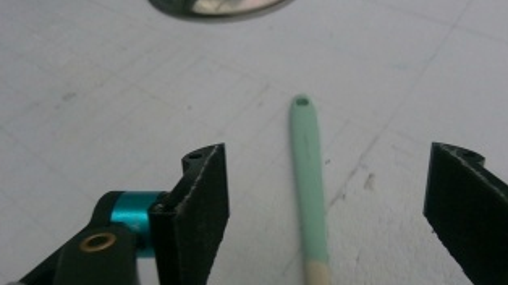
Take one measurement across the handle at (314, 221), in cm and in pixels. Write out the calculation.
Actual size: about 1.2 cm
Edge pixels: (299, 223), (325, 221)
Apparent size = sqrt((325 - 299)^2 + (223 - 221)^2) = 26 px
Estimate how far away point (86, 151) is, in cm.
20.1
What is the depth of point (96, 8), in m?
0.30
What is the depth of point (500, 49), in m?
0.25
